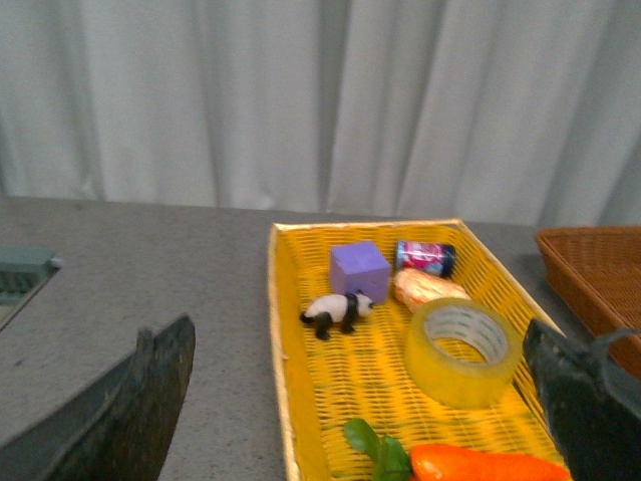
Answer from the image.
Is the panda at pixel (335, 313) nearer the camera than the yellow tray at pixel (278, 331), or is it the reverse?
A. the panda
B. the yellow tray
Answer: B
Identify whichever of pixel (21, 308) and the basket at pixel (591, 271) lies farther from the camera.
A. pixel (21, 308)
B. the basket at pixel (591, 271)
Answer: B
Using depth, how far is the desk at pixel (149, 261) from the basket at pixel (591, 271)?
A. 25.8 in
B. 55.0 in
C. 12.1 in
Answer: A
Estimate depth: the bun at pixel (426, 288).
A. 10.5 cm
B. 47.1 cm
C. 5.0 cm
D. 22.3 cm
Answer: B
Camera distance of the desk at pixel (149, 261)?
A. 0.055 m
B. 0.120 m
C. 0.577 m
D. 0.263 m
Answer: C
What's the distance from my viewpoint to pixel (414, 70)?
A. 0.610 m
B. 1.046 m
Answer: A
